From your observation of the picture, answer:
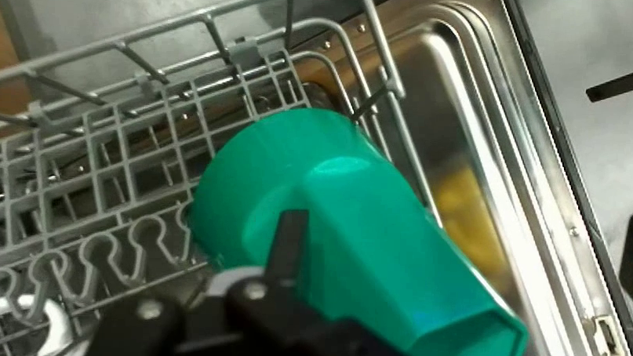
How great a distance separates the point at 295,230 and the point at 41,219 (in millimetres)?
148

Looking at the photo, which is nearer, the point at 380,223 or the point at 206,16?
the point at 380,223

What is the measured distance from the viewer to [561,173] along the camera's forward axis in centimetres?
41.0

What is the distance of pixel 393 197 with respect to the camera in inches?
7.17

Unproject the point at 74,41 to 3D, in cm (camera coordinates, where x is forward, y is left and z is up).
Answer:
(95.4, 38.4, 22.0)

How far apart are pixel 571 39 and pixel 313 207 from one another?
1.008 metres

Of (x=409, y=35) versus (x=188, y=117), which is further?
(x=409, y=35)

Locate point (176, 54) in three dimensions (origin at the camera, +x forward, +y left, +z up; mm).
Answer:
(961, 226, 203)

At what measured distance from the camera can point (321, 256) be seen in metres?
0.166

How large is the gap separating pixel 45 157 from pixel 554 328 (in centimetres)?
33.6

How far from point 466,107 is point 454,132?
20mm

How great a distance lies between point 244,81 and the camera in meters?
0.271

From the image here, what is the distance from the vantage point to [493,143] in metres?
0.399

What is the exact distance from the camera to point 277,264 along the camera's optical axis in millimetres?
126

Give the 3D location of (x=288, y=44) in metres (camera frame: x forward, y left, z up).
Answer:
(0.277, 0.013, 0.064)

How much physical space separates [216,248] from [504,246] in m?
0.261

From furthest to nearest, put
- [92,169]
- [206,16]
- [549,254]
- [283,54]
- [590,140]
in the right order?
[590,140] > [549,254] > [283,54] > [92,169] > [206,16]

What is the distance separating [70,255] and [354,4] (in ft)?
2.704

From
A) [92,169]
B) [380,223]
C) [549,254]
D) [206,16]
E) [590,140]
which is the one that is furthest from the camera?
[590,140]

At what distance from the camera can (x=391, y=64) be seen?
211 millimetres

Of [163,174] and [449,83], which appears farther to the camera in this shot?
[449,83]

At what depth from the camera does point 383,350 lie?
89 mm

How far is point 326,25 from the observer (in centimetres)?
27.6
